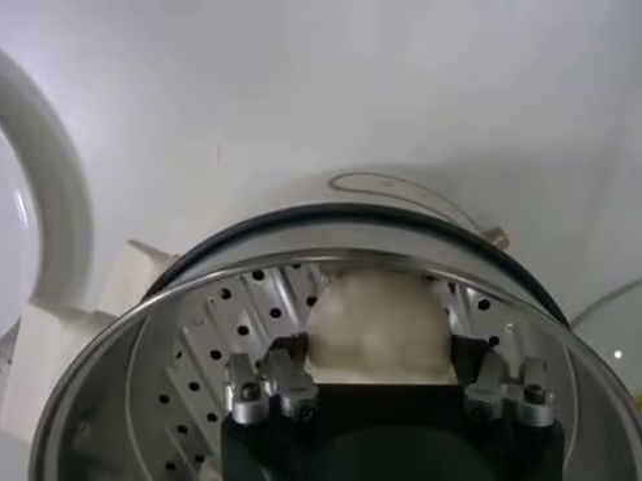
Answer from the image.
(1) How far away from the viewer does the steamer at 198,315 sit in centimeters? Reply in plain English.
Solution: Somewhere near 26 centimeters.
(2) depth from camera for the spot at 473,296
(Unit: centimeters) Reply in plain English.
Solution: Its depth is about 25 centimeters.
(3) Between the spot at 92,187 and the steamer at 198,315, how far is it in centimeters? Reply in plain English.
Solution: The distance is about 20 centimeters.
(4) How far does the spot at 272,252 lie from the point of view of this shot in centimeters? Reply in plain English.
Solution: The camera is 21 centimeters from the spot at 272,252.
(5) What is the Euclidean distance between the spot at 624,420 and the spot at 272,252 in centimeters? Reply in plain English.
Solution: That's roughly 18 centimeters.
